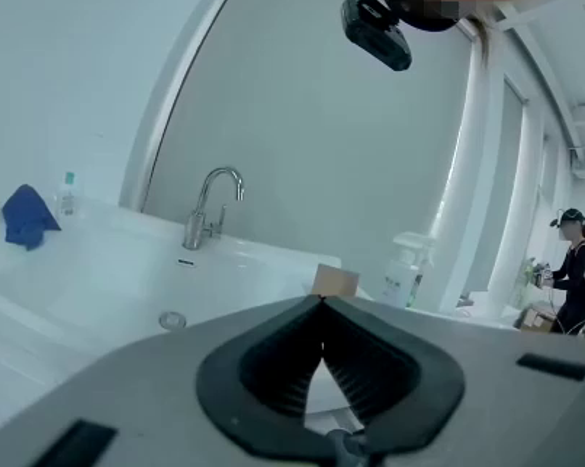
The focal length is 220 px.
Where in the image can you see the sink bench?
[77,260]

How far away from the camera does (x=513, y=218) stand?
151.8 centimetres

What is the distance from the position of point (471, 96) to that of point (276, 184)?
1.539 m

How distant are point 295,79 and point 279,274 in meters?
0.786

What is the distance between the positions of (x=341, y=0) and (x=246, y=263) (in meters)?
1.309

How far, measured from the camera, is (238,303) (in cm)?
60.6

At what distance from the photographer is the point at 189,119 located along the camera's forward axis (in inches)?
28.89

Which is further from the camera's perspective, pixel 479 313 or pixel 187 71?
pixel 479 313

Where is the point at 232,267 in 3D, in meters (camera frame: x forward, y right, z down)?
(0.654, -0.175, 0.102)

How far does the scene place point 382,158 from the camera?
1.006m

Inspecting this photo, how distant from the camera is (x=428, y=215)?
1.213m

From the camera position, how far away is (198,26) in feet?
1.943

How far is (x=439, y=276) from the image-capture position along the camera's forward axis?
1226mm

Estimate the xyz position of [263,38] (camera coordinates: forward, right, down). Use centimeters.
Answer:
(70.2, -14.9, -80.4)

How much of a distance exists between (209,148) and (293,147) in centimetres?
33.9

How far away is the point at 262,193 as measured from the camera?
0.887 meters

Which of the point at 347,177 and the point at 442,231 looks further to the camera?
the point at 442,231

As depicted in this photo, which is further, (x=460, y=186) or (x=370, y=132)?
(x=460, y=186)
